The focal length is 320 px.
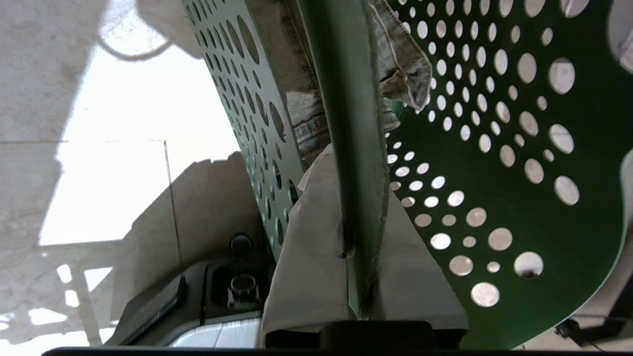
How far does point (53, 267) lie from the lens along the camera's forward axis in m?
0.41

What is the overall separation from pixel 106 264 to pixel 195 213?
140mm

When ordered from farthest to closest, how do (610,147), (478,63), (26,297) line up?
(26,297) → (478,63) → (610,147)

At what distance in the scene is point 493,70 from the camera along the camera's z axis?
208mm

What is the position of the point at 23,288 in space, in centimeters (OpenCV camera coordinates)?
(-38.1, 13.9, 41.9)

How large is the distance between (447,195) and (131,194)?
0.36 metres

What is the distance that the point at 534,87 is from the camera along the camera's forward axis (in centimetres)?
18.4

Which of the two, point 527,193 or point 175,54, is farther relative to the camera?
point 175,54

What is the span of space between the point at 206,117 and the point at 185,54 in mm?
68

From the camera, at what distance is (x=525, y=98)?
0.19m

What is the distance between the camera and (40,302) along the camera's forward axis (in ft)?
1.42

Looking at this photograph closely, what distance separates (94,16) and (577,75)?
386 millimetres

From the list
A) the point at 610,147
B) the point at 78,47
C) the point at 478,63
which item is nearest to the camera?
the point at 610,147

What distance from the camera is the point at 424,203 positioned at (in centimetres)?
26.1

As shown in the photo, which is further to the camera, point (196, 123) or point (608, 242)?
point (196, 123)

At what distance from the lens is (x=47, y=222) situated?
1.271 ft

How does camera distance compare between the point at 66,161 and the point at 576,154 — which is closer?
the point at 576,154

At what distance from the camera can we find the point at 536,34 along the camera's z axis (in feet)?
0.58

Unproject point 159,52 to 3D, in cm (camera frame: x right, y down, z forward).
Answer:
(-16.0, -13.0, 32.7)

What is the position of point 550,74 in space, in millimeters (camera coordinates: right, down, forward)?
(125, -57, 174)

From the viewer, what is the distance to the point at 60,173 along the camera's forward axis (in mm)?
366

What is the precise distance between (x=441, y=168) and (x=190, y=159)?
0.28 m

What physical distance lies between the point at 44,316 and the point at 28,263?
91 mm
